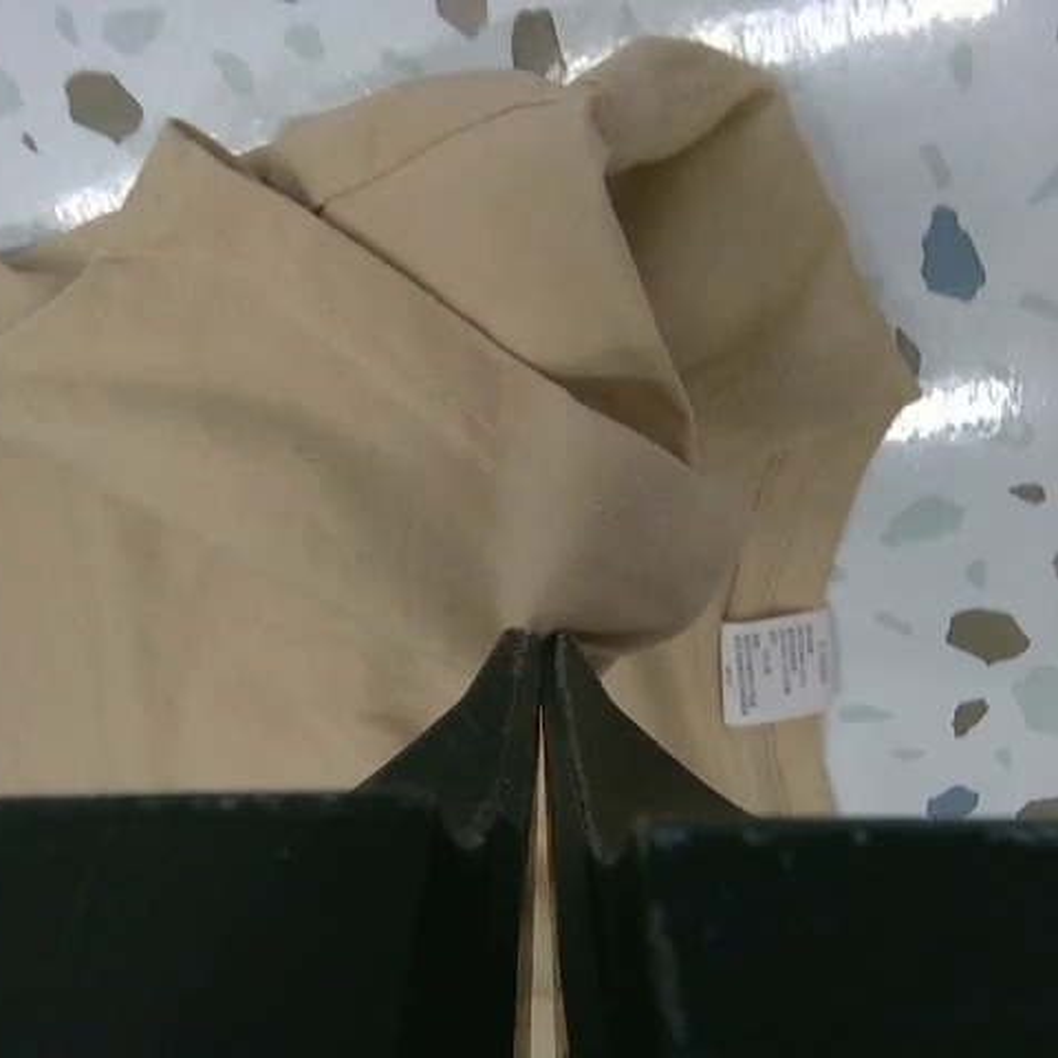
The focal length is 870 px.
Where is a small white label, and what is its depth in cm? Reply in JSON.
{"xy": [779, 660], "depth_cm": 24.2}
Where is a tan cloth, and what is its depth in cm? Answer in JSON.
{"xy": [206, 479], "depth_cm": 22.1}
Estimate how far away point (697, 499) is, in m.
0.170
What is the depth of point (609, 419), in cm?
17.5
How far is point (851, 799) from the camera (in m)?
0.259
